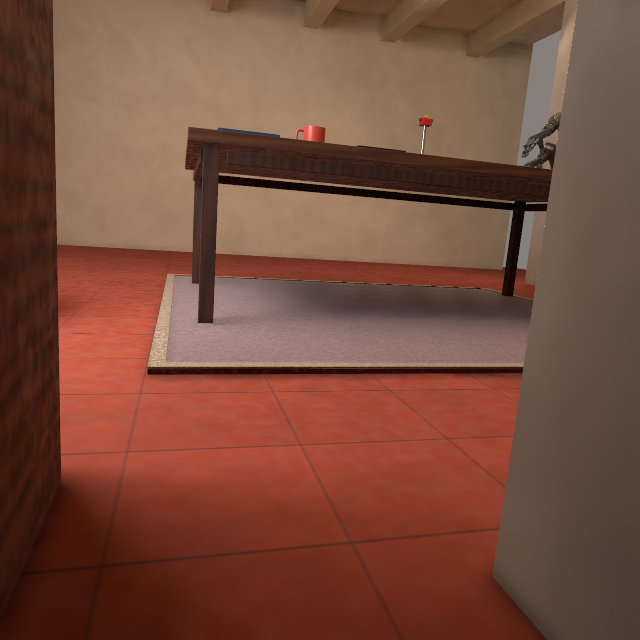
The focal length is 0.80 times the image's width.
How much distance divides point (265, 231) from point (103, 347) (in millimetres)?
5051

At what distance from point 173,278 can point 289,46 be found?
4.167 meters

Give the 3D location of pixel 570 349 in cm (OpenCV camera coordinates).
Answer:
(27.8, 3.3, 57.5)

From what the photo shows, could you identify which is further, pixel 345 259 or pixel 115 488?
pixel 345 259

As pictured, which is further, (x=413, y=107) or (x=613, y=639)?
(x=413, y=107)

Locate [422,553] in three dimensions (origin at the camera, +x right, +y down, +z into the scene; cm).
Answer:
(14.7, 33.6, 74.6)

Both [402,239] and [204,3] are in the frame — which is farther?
[402,239]

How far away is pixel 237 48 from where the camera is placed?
612.8 centimetres

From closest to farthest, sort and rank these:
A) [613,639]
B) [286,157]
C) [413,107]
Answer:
1. [613,639]
2. [286,157]
3. [413,107]

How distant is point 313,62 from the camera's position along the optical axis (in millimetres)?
6377

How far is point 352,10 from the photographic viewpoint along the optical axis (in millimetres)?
6347

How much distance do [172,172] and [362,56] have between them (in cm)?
278.3

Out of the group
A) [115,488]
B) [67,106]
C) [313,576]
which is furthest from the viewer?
[67,106]

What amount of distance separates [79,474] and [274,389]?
1.996 ft

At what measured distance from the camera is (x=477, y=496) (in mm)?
922

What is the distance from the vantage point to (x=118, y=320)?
2.161 meters

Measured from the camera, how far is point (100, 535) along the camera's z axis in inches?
28.84

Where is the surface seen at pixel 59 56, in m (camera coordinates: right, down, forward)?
(-2.854, -2.887, 5.688)

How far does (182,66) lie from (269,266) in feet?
8.981

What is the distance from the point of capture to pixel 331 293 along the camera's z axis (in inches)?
132.06

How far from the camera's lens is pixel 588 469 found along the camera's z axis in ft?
1.792

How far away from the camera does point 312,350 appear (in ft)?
5.919

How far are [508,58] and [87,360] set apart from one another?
7.313 meters
